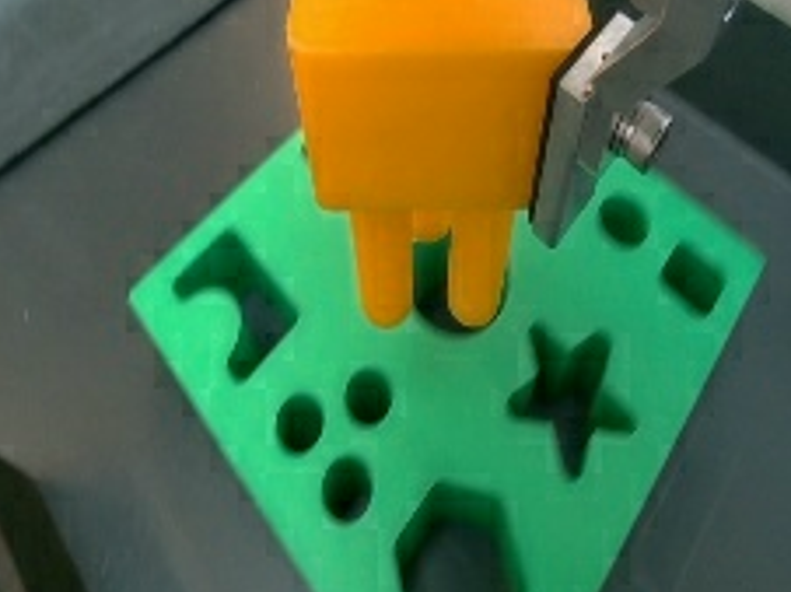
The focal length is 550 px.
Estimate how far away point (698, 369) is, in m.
0.247
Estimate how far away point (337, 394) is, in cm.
24.6
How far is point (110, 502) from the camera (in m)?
0.275
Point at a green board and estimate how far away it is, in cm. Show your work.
Position in the image: (540, 432)
Endpoints: (175, 248), (648, 490)
Apparent size = sqrt((648 - 175)^2 + (490 - 248)^2) = 531 px
Actual size ≈ 24.1 cm
Depth = focal length * actual size / apparent size = 550 * 24.1 / 531 = 25.0 cm
